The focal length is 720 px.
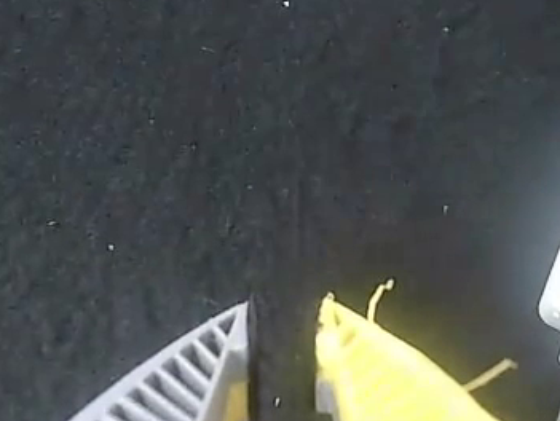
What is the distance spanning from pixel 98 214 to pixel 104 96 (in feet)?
0.12

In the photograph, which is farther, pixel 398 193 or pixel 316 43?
pixel 316 43

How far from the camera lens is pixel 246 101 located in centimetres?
19.9

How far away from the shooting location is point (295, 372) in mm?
167

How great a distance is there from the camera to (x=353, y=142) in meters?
0.19

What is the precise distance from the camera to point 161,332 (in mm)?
176

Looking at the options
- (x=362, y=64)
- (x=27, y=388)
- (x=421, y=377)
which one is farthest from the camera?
(x=362, y=64)

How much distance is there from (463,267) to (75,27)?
0.436ft

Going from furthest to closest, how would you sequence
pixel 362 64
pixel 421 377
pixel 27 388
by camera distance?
1. pixel 362 64
2. pixel 27 388
3. pixel 421 377

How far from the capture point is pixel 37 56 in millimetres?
216

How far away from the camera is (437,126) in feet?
0.61

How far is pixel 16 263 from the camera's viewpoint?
18.9 cm

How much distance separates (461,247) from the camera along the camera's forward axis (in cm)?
17.3

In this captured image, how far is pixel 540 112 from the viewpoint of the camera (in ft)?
0.61

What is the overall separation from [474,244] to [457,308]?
0.02m

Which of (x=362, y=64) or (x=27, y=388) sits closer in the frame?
(x=27, y=388)

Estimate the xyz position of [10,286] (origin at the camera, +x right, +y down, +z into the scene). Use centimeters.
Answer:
(-6.7, 1.9, 18.7)

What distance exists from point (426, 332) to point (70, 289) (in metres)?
0.09

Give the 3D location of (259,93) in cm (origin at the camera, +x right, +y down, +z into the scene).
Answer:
(-0.6, -3.2, 20.0)

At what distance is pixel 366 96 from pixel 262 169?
0.04 m

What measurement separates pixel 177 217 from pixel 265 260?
0.03 m

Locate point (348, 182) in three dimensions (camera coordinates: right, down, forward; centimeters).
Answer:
(1.8, -0.7, 18.5)

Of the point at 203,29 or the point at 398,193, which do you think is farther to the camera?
the point at 203,29
